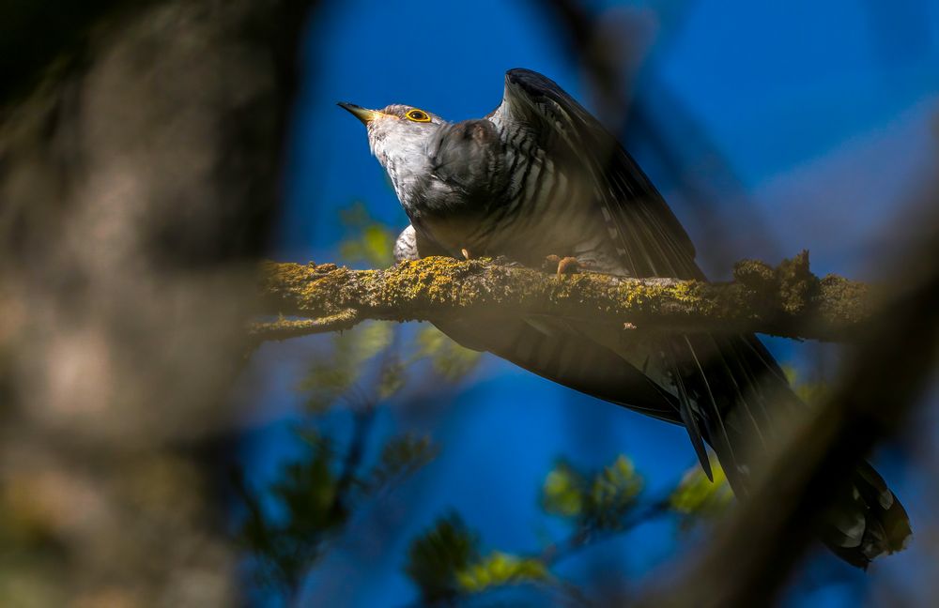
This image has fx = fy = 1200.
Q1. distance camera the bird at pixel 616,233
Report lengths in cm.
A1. around 53.8 cm

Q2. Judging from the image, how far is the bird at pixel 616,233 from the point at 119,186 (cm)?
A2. around 25.2 cm

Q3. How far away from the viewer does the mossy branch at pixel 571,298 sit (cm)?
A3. around 47.3 cm

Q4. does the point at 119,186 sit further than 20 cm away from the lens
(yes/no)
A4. yes

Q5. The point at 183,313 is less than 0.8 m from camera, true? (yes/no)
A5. yes

